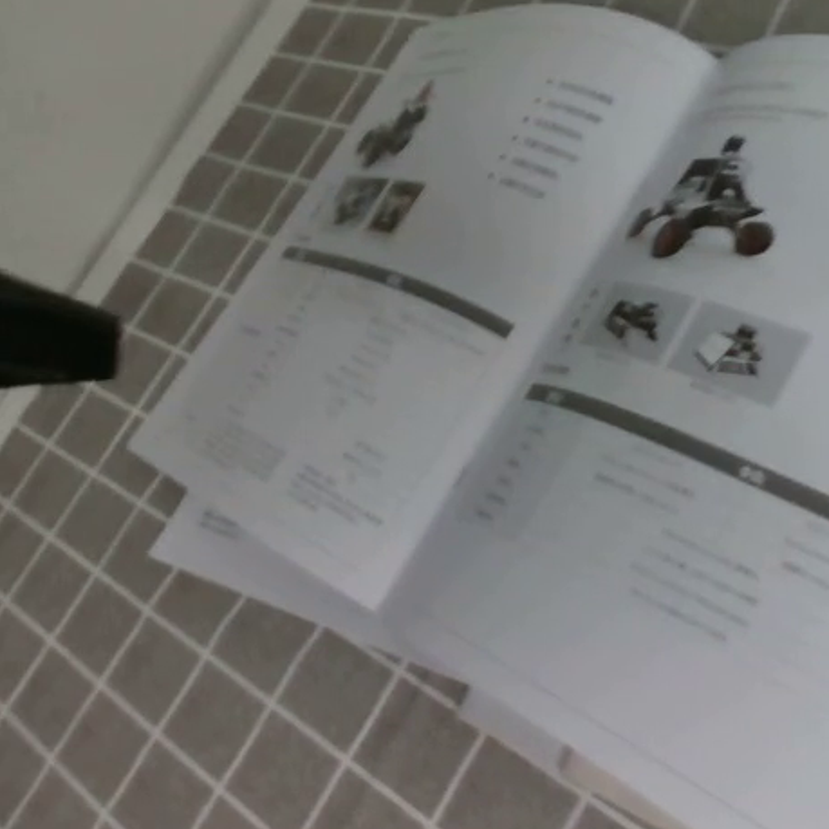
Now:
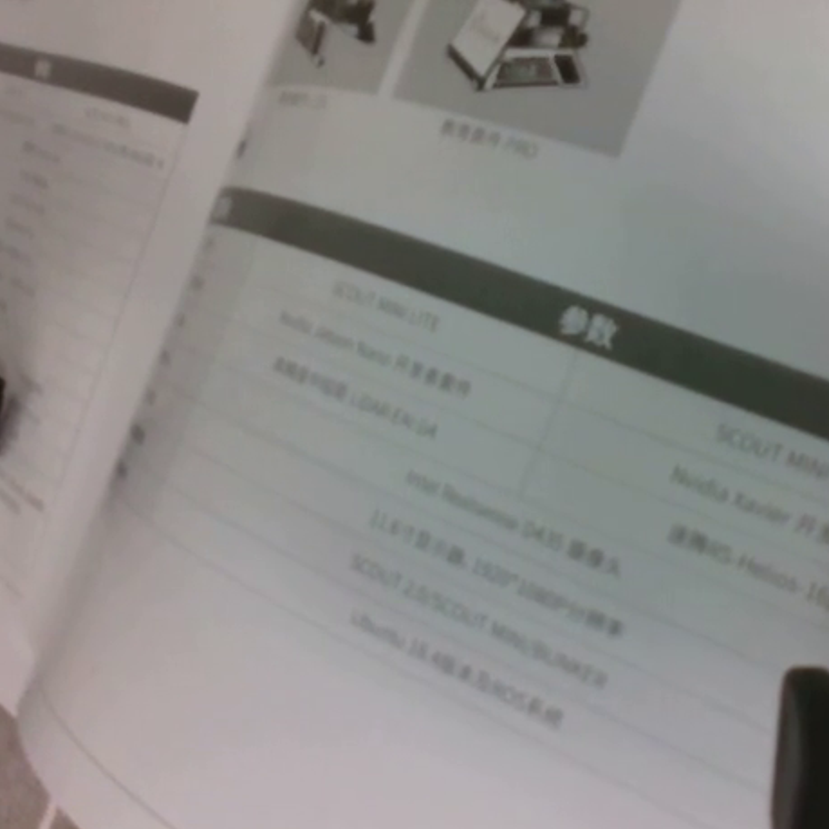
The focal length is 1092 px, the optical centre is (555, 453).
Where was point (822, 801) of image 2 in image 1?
on the gripper
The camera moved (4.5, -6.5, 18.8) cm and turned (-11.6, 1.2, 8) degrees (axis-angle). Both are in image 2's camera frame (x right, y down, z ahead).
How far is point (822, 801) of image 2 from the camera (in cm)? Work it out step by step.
In image 1: it moves with the camera, so can't triangulate
Depth ≈ 8.9 cm
